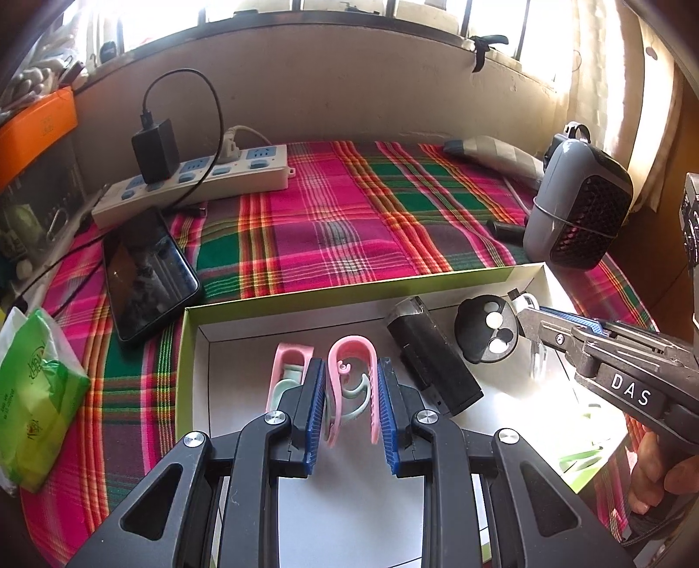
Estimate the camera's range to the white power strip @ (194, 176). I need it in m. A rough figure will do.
0.23 meters
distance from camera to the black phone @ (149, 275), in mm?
167 millimeters
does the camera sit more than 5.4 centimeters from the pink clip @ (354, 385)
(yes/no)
yes
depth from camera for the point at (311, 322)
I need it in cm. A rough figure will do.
15 centimeters
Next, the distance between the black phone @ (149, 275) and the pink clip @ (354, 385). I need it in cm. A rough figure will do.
17 centimeters
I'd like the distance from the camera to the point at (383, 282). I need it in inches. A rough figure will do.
6 inches
